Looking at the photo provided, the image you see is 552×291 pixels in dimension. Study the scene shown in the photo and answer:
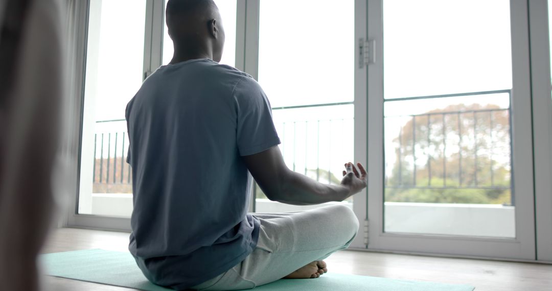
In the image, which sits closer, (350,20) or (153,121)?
(153,121)

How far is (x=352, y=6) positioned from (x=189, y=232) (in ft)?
7.04

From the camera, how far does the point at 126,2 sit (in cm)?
402

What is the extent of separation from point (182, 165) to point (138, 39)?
9.62 ft

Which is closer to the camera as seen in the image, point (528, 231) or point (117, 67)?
point (528, 231)

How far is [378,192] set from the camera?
8.86ft

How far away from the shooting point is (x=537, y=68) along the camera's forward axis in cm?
236

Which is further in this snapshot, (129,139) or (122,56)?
(122,56)

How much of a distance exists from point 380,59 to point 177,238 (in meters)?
1.94

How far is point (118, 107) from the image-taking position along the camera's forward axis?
4031mm

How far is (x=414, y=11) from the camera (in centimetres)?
278

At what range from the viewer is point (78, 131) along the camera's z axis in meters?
3.99

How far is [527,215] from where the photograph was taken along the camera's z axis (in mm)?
2322

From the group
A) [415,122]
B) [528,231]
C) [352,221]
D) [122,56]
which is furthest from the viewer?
[122,56]

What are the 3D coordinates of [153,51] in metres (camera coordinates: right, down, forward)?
(-0.96, -0.73, 3.69)

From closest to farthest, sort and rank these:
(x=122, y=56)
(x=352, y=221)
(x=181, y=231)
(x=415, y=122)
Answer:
(x=181, y=231) → (x=352, y=221) → (x=415, y=122) → (x=122, y=56)

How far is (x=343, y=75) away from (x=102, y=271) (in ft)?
5.96

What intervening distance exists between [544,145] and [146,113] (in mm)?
1953

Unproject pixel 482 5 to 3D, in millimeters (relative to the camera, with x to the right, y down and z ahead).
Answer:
(1130, -769, 2588)

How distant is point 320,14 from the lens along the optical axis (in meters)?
3.06

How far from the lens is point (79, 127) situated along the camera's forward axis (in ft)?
13.1

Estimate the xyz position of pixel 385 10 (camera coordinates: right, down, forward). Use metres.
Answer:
(0.66, -0.81, 2.83)

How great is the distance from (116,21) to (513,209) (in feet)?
11.1
